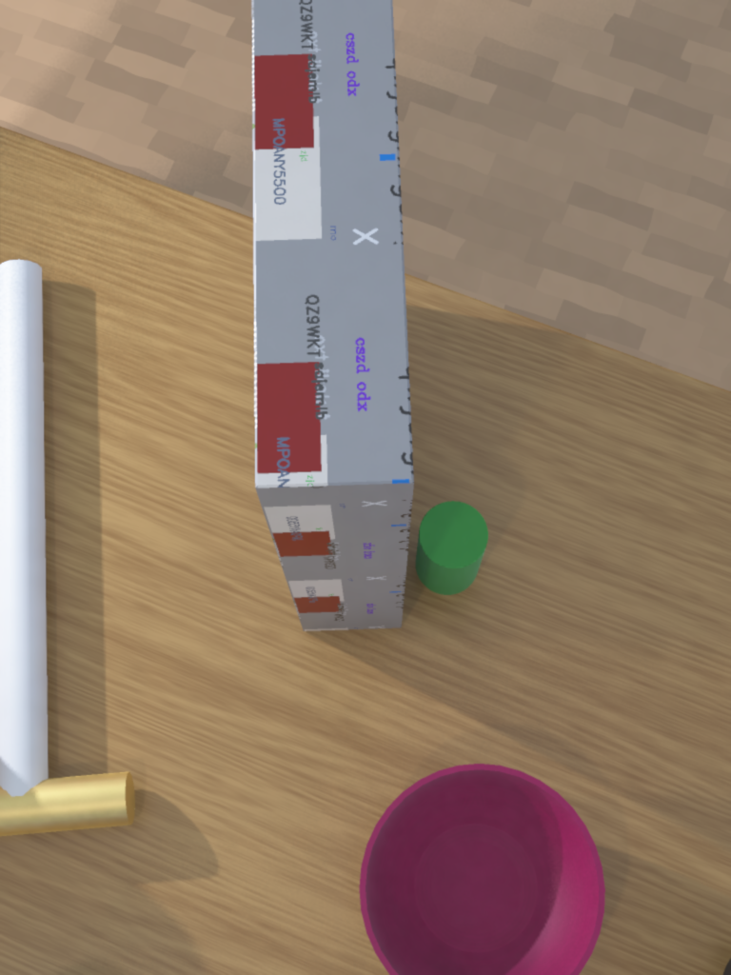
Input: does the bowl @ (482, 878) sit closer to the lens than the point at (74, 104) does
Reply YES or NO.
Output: YES.
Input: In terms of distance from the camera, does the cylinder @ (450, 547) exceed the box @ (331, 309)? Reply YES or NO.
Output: YES.
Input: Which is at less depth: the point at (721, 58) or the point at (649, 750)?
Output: The point at (649, 750).
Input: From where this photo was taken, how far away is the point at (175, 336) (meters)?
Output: 0.744 meters.
